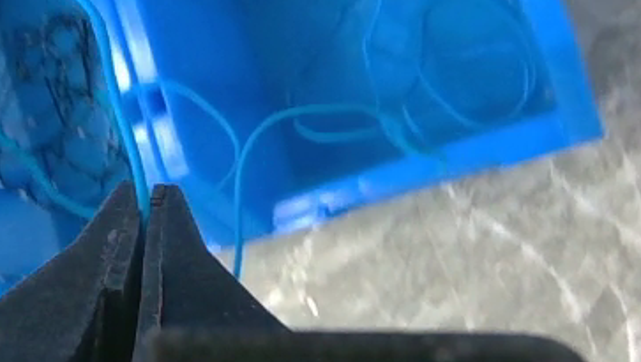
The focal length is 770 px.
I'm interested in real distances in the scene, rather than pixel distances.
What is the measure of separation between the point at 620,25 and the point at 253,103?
16.6 centimetres

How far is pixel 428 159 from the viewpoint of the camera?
327 millimetres

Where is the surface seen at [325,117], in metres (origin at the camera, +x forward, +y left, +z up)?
(0.390, -0.001, 0.032)

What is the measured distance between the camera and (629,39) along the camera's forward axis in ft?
1.166

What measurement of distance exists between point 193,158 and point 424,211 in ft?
0.435

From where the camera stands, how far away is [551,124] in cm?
31.2

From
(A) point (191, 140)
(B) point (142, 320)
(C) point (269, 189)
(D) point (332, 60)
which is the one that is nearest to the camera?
(B) point (142, 320)

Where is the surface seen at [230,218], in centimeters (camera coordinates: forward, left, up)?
(32.9, 3.9, -1.6)

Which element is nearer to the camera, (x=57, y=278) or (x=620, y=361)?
(x=57, y=278)

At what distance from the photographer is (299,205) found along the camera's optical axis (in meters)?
0.342

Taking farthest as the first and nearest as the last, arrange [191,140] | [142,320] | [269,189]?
[269,189] > [191,140] > [142,320]

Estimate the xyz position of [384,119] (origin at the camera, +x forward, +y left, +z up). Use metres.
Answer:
(0.381, -0.029, 0.031)

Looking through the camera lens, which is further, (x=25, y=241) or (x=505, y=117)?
(x=25, y=241)

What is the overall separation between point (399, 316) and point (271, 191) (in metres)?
0.093

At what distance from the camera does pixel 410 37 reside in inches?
14.79

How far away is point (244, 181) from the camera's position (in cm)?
33.5

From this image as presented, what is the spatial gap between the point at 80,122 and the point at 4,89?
0.171ft

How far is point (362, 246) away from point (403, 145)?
0.057 m

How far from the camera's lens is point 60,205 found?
1.422 feet

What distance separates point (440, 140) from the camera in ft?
1.234

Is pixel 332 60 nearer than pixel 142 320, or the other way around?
pixel 142 320

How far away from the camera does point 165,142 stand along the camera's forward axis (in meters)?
0.296

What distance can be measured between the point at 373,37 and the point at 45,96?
0.638 ft
